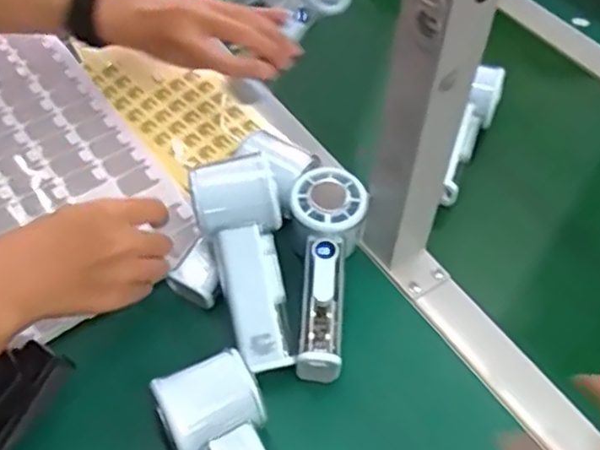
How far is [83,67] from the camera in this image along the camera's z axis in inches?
26.17

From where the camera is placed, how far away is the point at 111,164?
0.59m

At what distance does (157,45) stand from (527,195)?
0.53 metres

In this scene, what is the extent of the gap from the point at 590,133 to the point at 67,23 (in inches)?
24.54

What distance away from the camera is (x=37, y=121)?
2.025 feet

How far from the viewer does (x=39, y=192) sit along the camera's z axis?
570mm

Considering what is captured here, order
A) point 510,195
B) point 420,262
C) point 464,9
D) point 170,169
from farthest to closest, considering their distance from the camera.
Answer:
point 510,195 → point 170,169 → point 420,262 → point 464,9

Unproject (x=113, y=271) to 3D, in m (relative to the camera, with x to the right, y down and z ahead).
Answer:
(-0.120, 0.030, 0.427)

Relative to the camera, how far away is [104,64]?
67.4 cm

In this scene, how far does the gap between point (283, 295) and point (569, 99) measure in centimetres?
55.0

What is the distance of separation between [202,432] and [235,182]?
166 millimetres

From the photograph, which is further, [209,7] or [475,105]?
[475,105]

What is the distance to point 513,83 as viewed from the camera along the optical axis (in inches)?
33.65

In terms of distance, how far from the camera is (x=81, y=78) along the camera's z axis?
0.66 meters

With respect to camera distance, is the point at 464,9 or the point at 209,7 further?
the point at 209,7

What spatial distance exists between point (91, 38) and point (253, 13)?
16.1 centimetres

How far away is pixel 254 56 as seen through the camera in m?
0.56

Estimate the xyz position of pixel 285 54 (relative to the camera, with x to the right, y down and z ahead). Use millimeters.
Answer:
(-12, -142, 554)

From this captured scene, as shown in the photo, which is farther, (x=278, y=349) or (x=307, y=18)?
(x=307, y=18)

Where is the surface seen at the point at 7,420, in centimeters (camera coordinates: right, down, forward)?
(-17.7, 11.8, 40.2)

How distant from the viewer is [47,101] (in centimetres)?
63.7

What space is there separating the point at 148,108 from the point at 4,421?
330mm

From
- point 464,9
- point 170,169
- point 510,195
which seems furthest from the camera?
point 510,195
